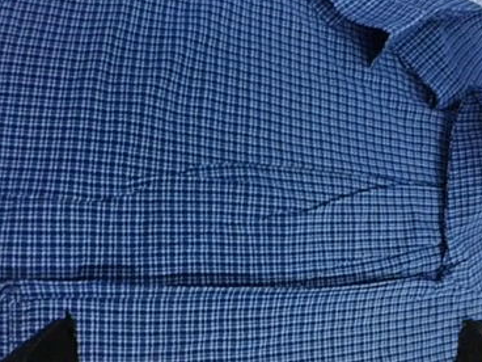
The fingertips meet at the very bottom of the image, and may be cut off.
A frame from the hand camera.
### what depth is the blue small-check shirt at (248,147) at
Maybe 326mm.

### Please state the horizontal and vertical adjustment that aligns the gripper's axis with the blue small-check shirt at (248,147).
It's 14mm to the left and 67mm down in the gripper's frame.

